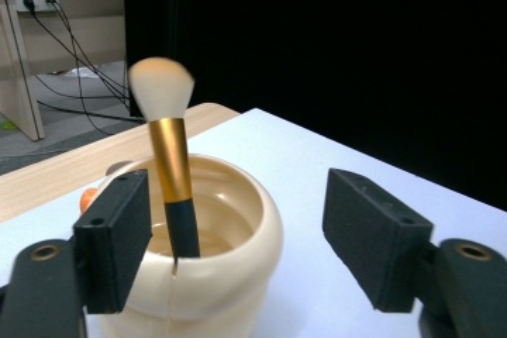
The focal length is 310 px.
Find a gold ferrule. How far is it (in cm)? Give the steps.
Pixel: (166, 128)
Edges: (165, 118), (179, 200)
Size in pixels = √((179 − 165)² + (200 − 118)²) = 83 px
Actual size ≈ 4.6 cm
Distance = focal length × actual size ÷ size in pixels = 310 × 4.6 ÷ 83 = 17.2 cm
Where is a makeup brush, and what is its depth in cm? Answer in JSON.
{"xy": [161, 80], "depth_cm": 16.9}
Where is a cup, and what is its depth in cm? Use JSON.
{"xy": [197, 299], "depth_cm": 12.7}
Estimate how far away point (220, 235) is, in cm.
22.4
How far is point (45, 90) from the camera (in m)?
2.122
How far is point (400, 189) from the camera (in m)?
0.371
